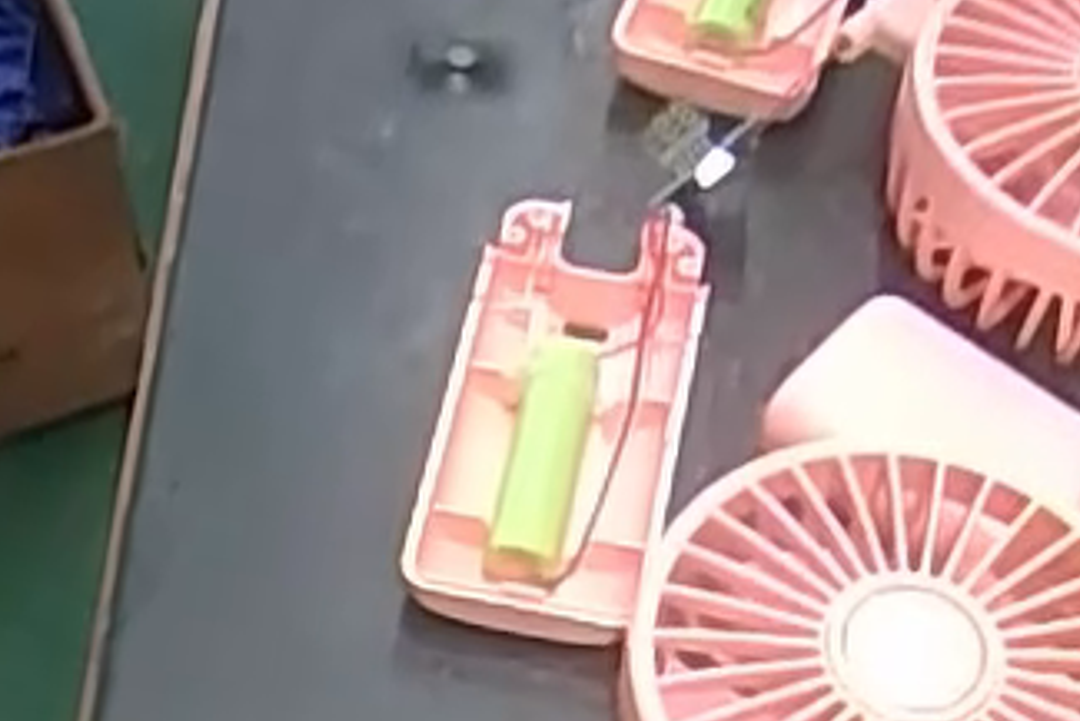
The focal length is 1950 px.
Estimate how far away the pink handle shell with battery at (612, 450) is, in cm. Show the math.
Edge pixels: (666, 206), (548, 642)
True size ≈ 8.7 cm
Size in pixels = sqrt((666 - 548)^2 + (642 - 206)^2) = 452 px
Depth = focal length * true size / size in pixels = 1950 * 8.7 / 452 = 37.5 cm
